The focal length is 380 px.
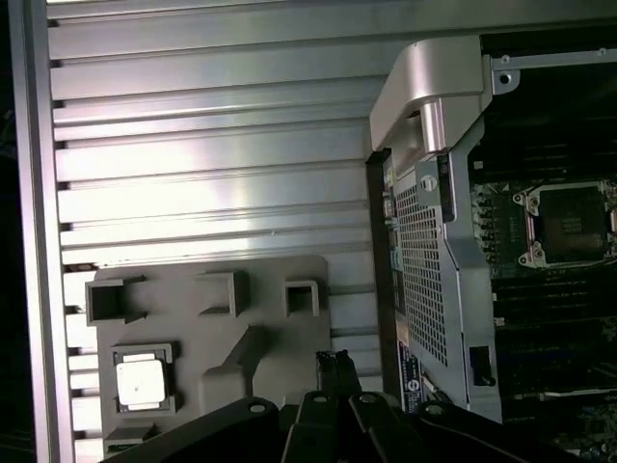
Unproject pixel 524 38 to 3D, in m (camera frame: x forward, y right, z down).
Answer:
(0.193, 0.112, -0.103)

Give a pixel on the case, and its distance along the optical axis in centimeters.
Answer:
[424,222], 23.9 centimeters

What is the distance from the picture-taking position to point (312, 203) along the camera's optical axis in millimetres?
362

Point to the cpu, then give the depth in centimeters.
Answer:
(140, 379), 34.0 centimeters

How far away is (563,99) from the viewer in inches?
10.91

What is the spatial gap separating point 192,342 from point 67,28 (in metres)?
0.33

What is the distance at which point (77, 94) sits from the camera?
0.37m

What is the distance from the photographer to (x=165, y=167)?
14.34 inches

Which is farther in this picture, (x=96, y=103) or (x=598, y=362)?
(x=96, y=103)

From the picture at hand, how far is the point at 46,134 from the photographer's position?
36.5 cm

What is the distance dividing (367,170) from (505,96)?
152 mm

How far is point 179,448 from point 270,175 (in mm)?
298

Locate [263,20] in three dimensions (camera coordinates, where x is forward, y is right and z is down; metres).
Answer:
(0.364, -0.041, -0.209)

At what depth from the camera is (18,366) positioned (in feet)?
3.86

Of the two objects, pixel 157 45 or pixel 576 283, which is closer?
pixel 576 283

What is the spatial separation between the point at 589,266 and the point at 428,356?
0.663ft

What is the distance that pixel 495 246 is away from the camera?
34.0cm

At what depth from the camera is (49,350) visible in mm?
364

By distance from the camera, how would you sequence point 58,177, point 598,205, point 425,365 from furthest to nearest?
1. point 58,177
2. point 598,205
3. point 425,365

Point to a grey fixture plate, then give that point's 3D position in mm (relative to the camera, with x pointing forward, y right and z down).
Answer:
[261,290], at (356, -42, 48)
